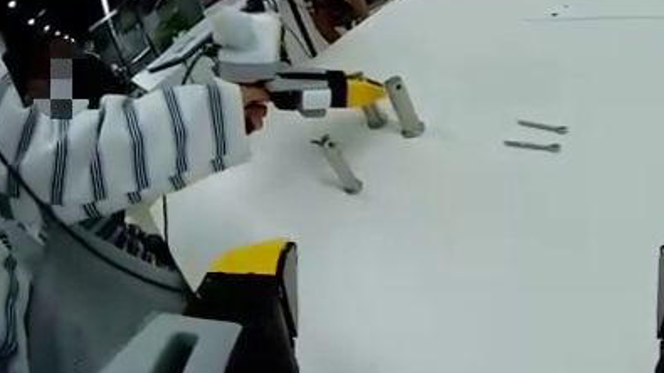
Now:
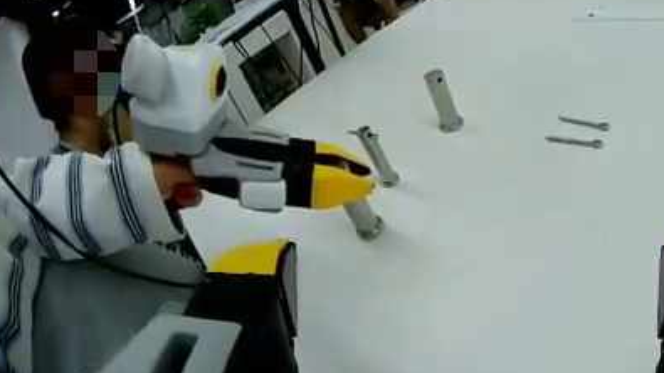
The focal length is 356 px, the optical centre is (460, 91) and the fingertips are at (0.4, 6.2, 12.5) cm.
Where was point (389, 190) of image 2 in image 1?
[352, 198]
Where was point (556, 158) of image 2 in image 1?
[516, 163]
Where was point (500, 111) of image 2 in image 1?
[462, 114]
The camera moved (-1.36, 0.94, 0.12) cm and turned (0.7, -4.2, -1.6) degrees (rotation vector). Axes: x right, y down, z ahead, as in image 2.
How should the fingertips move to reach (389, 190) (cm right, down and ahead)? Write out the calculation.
Same point in image 1: (352, 198)
Lens distortion: too large to triangulate
Estimated depth: about 31.8 cm
Right of the camera: about -6.7 cm
Down from the camera: about 9.2 cm
Offset = (right, down, depth) - fingertips = (-6.7, 9.2, 31.8) - (0.4, 6.2, 12.5) = (-7.1, 3.0, 19.3) cm
Between the fingers? no
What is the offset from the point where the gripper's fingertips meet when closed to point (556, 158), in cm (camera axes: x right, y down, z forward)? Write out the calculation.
Same point in image 1: (516, 163)
Lens distortion: too large to triangulate
Estimated depth: about 29.3 cm
Right of the camera: about 8.2 cm
Down from the camera: about 5.7 cm
Offset = (right, down, depth) - fingertips = (8.2, 5.7, 29.3) - (0.4, 6.2, 12.5) = (7.8, -0.5, 16.8) cm
Between the fingers? no
